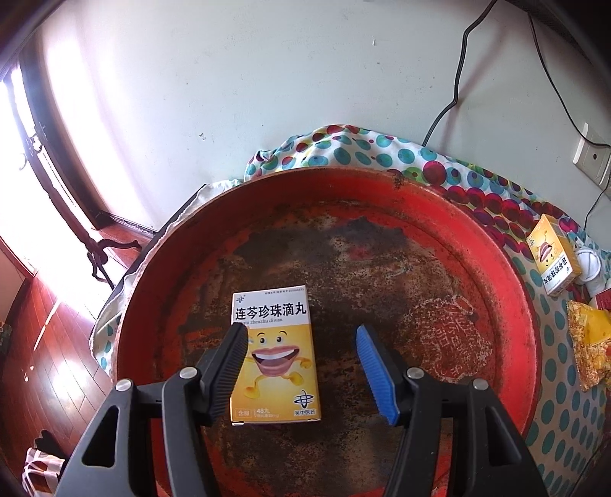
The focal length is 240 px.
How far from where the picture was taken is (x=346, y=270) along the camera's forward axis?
19.7 cm

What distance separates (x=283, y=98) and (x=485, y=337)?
17.04 inches

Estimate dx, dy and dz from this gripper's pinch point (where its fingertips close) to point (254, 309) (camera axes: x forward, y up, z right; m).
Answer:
(0.016, 0.006, -0.030)

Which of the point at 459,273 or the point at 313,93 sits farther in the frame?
the point at 313,93

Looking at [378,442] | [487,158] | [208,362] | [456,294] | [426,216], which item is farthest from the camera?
[487,158]

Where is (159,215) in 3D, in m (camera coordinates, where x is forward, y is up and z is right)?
(0.865, 0.212, -0.614)

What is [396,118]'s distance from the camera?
0.927ft

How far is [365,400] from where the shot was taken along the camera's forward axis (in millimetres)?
134

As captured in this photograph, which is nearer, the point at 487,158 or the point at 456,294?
the point at 456,294

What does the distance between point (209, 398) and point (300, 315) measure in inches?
3.32

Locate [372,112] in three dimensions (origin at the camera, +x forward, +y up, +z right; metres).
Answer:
(0.293, 0.231, 0.109)

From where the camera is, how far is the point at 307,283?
193mm

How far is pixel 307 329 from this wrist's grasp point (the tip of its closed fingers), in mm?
8

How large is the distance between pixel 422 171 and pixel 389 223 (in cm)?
12.4

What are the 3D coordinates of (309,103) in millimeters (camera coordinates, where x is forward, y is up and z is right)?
(320, 264, 14)

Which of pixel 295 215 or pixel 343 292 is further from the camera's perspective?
pixel 295 215

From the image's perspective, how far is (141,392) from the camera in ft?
0.202

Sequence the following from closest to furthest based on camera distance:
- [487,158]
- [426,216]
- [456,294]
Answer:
1. [456,294]
2. [426,216]
3. [487,158]

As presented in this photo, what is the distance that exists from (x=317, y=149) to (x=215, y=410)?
0.297 metres

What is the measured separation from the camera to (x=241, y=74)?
308 mm

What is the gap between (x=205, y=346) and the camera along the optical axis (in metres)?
0.164

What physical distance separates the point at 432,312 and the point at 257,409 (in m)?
0.148

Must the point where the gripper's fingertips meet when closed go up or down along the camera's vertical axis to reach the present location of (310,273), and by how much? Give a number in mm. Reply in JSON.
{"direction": "up", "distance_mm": 27}

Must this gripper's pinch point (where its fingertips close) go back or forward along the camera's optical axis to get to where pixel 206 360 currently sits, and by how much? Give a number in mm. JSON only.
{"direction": "back", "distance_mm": 50}

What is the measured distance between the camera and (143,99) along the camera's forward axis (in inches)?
15.94

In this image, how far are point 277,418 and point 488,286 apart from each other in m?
0.203

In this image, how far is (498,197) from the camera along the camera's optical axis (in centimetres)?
22.6
